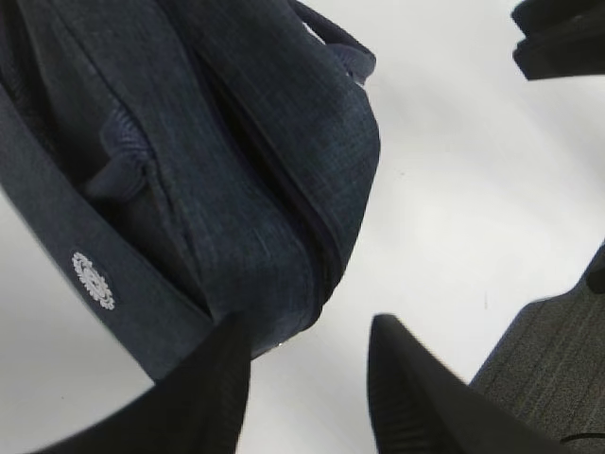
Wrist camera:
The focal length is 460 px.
Question: Which one is closer up, the point at <25, 321> or the point at <266, 239>?
Answer: Closer: the point at <266, 239>

Question: Could you estimate how far the point at <25, 149> is from the camera (cm)?
Answer: The point at <25, 149> sits about 21.8 centimetres away.

Question: Where along the depth axis is the point at <561, 425>, counting from the camera (cm)?
Answer: Approximately 105.2 centimetres.

Question: Range to the point at <212, 305> (cm)?
Answer: 15.2 centimetres or so.

Question: From the camera's point of view, which is nearer: the point at <458, 321> or the point at <328, 191>?
Answer: The point at <328, 191>.

